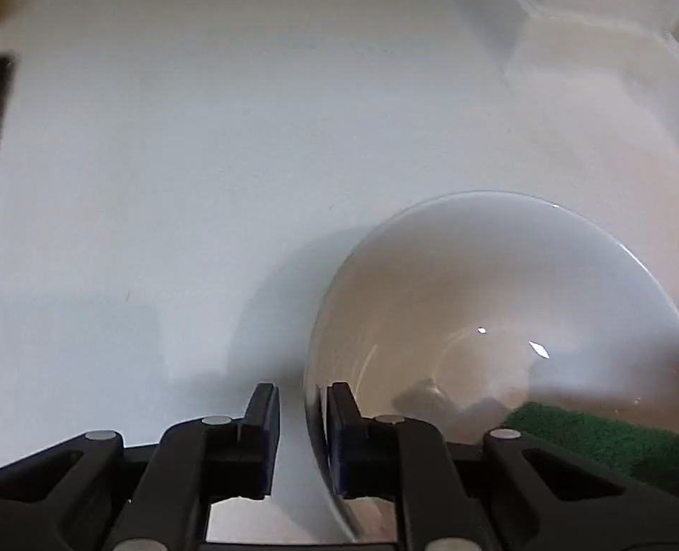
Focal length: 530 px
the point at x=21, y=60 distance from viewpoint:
299 millimeters
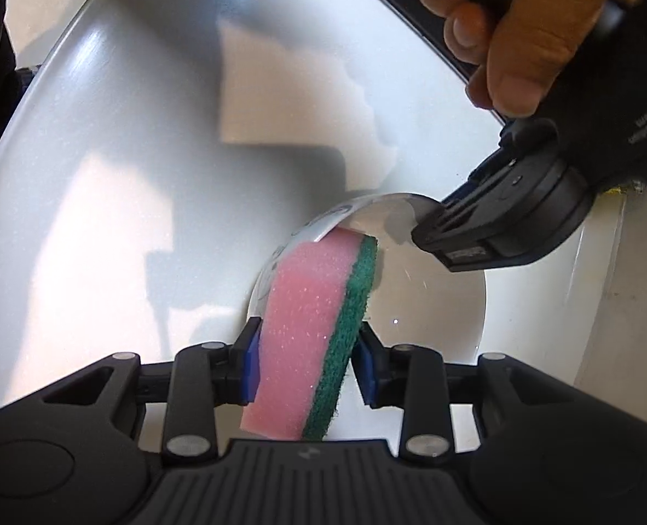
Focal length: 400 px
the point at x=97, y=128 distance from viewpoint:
173 millimeters
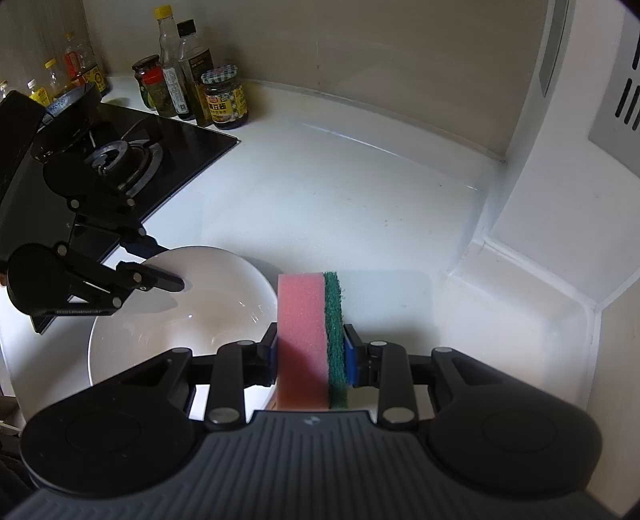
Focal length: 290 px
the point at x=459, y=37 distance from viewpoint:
222 millimeters
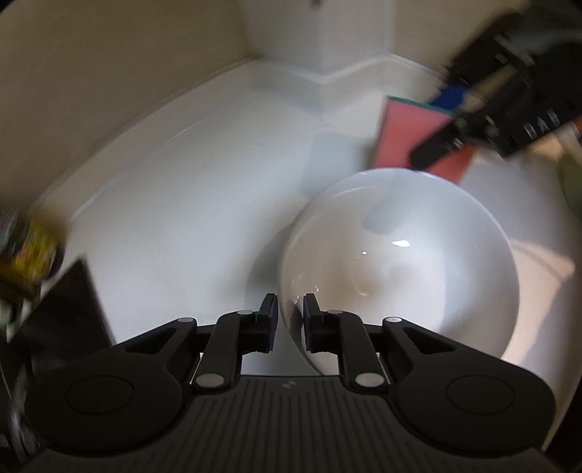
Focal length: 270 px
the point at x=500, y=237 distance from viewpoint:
141 millimeters
